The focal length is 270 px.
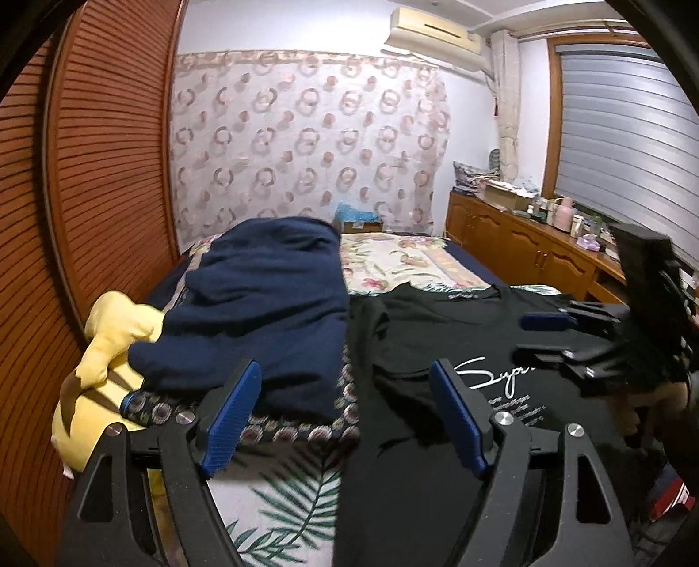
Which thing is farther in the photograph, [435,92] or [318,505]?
[435,92]

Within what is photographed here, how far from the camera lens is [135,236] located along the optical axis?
0.680 metres

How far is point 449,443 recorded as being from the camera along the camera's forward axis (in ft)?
0.622

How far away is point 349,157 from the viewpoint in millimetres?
1888

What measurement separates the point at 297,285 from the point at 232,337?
0.249 feet

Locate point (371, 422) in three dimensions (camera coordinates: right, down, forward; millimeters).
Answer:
(17, 109, 196)

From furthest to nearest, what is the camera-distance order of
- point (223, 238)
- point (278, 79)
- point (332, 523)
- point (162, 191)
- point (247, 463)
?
point (278, 79) → point (162, 191) → point (223, 238) → point (247, 463) → point (332, 523)

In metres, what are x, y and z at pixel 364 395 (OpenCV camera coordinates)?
(0.013, 0.096, 0.220)

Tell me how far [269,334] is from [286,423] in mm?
73

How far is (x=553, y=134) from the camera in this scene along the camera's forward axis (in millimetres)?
1396

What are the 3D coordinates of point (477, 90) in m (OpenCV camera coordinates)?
(1.135, -1.725, 1.784)

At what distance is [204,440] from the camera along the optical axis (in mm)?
61

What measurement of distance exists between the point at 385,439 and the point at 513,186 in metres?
2.067

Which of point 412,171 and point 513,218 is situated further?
point 412,171

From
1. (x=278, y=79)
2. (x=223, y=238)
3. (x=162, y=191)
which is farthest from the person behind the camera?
(x=278, y=79)

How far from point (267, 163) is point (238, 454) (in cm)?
194.5

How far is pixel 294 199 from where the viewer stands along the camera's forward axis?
1.939m

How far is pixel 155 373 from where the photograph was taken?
0.152m

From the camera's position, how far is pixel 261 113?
62.28 inches

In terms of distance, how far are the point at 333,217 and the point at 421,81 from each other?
4.439 feet

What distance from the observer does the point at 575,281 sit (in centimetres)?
108.8

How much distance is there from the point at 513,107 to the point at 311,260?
238.8 cm

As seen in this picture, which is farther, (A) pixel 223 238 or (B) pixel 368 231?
(B) pixel 368 231
